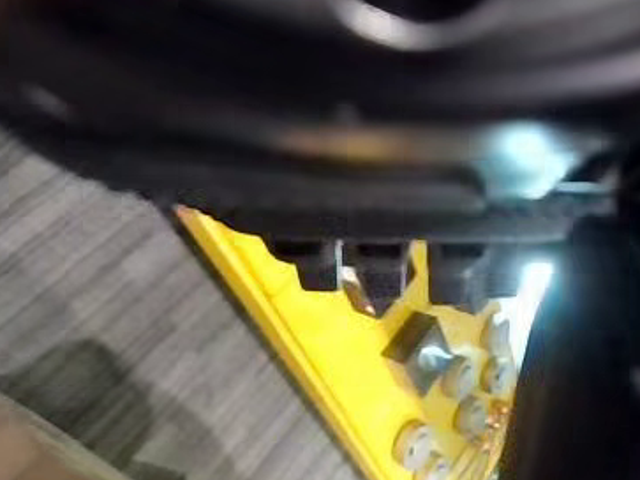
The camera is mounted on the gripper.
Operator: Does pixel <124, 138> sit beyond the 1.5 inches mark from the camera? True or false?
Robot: True.
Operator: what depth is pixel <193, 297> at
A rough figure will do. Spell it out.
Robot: Thirty-six inches.
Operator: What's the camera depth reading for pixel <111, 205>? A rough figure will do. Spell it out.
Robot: Thirty-two inches.
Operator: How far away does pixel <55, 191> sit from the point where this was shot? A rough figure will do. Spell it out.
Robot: Thirty inches.
